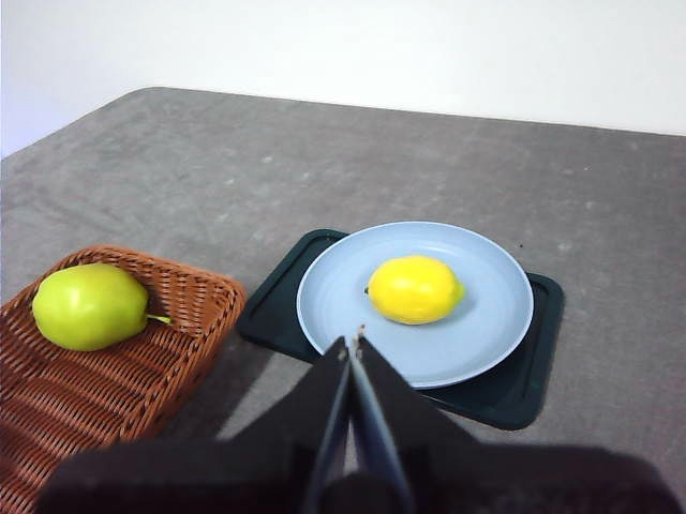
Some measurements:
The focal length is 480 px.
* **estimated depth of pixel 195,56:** 909 mm.
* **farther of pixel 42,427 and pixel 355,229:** Pixel 355,229.
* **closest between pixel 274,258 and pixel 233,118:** Pixel 274,258.
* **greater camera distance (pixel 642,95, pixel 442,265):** Pixel 642,95.
